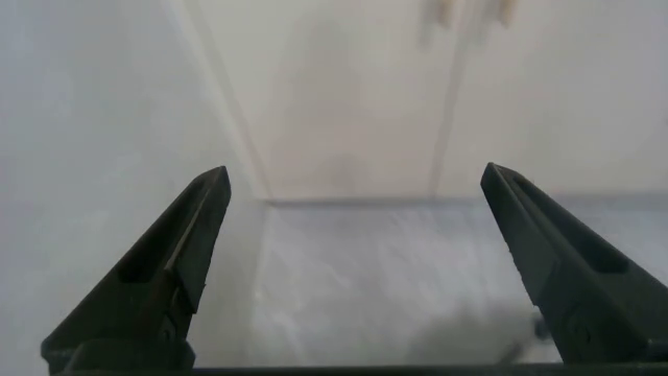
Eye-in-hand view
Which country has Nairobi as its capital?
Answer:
Kenya
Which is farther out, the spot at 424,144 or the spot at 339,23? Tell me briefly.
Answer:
The spot at 424,144 sits farther back.
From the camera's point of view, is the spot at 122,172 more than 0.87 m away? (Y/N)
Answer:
N
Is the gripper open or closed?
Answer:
open
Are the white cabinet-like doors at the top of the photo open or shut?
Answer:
shut
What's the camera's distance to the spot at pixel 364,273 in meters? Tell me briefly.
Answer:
Estimated at 0.851 m.
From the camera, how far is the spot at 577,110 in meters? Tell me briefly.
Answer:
Somewhere near 0.607 m.
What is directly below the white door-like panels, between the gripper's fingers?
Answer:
a pale grey surface
